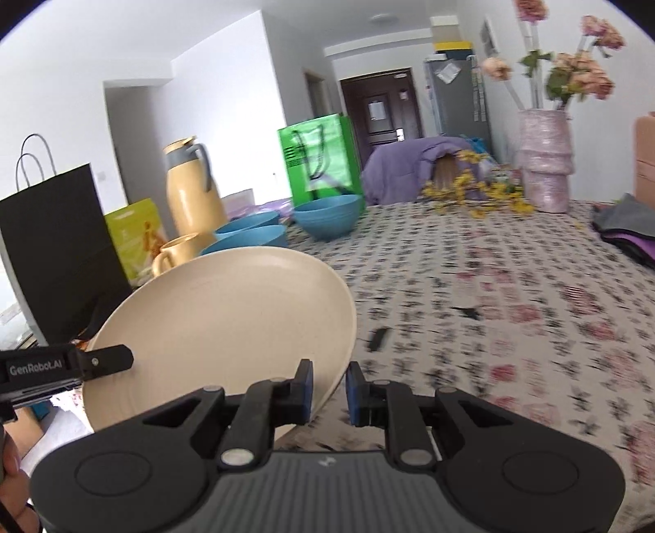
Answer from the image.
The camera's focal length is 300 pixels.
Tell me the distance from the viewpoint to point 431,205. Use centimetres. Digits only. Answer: 74.7
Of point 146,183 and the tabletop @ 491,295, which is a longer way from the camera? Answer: point 146,183
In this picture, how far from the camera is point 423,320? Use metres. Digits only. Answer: 0.306
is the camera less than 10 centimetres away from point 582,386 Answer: no
